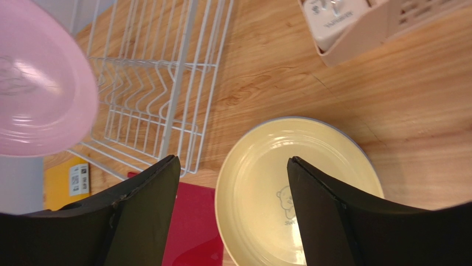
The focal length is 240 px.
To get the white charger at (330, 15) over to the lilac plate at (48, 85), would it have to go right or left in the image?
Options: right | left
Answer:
left
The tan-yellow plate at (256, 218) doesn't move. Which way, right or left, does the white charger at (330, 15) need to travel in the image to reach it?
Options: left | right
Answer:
left
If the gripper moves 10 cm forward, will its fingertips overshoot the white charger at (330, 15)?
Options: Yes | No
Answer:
No
